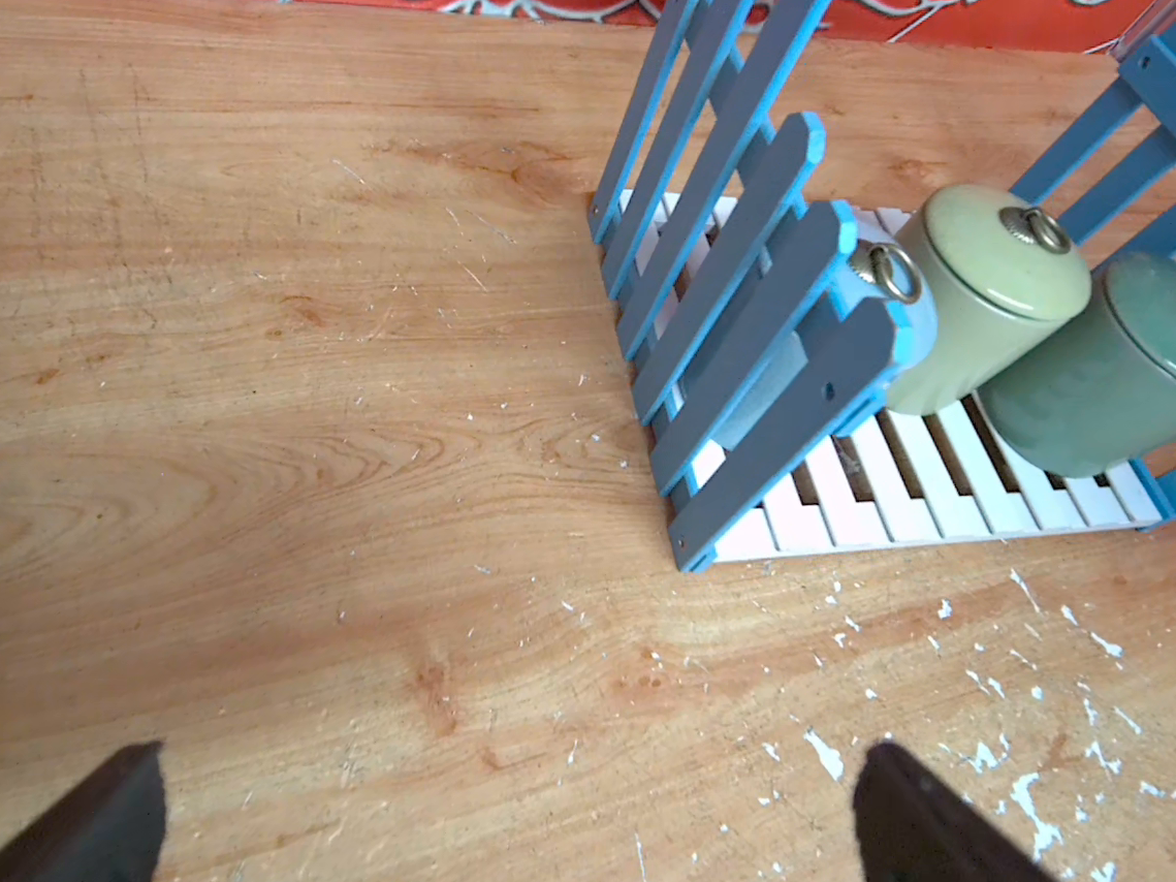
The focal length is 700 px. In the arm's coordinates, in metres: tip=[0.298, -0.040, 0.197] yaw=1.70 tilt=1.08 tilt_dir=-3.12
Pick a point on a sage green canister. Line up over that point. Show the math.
Sage green canister: pixel (1162, 360)
Where the gripper would land: (396, 846)
Offset right in the picture ≈ 0.310 m
Offset up in the picture ≈ 0.167 m
Picture right, in the arm's axes = (cos(yaw), sin(yaw)) = (cos(1.70), sin(1.70)) = (-0.129, 0.992)
Picture up, in the arm's axes = (-sin(yaw), cos(yaw)) = (-0.992, -0.129)
Move = offset right × picture right + offset up × picture up = 0.310 × (-0.129, 0.992) + 0.167 × (-0.992, -0.129) = (-0.206, 0.286) m
Target = tip + move = (0.298, -0.040) + (-0.206, 0.286) = (0.092, 0.246) m
Length of the move = √((-0.206)² + 0.286²) = 0.352 m
Lined up before moving (within 0.02 m)? 0.352 ≥ 0.02, so no
